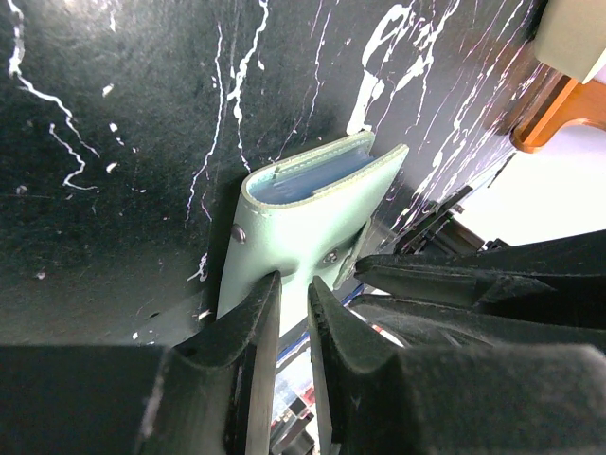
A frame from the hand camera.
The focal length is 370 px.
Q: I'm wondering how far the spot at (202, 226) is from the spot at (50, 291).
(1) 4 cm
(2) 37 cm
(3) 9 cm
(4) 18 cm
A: 1
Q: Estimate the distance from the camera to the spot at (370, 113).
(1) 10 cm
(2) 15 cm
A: 2
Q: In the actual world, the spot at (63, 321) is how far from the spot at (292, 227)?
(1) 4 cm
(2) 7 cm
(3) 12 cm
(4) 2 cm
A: 2
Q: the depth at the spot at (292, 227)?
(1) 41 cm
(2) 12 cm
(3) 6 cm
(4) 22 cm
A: 2
